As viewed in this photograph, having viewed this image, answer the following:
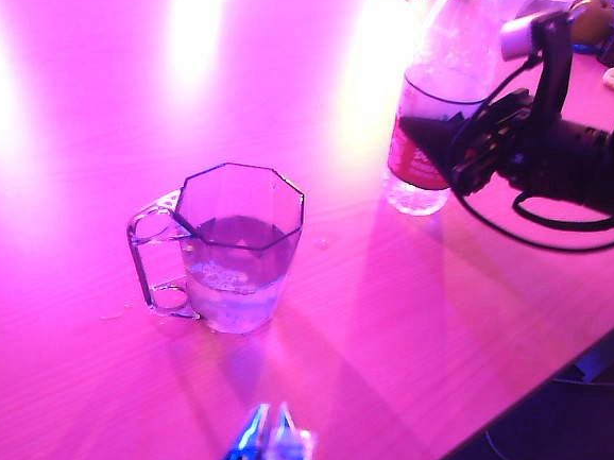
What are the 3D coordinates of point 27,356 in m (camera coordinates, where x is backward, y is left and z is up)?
(-0.323, 0.184, -0.083)

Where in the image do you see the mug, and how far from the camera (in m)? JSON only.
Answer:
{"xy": [238, 248], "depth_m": 0.279}

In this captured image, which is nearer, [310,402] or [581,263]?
[310,402]

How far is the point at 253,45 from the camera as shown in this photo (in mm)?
705

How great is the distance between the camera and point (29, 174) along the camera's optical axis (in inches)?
17.52

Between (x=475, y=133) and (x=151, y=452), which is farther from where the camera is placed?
(x=475, y=133)

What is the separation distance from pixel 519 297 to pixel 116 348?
33.2 centimetres

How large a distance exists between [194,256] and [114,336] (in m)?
0.102

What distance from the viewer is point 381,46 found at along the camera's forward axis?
776 mm

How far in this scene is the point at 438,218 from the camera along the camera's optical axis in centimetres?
48.7

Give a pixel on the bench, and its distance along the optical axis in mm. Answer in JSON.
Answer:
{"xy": [100, 116], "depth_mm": 525}

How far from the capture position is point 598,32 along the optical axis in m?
0.917

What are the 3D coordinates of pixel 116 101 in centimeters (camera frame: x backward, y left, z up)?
(-55.0, 21.3, 14.4)

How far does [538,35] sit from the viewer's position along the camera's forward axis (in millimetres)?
334

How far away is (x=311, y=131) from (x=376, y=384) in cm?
32.2

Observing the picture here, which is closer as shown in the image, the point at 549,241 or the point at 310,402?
the point at 310,402

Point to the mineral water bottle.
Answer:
(439, 95)

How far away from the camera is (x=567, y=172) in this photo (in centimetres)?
35.7

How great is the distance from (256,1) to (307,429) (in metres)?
0.732

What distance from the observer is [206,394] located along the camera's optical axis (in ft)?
1.052
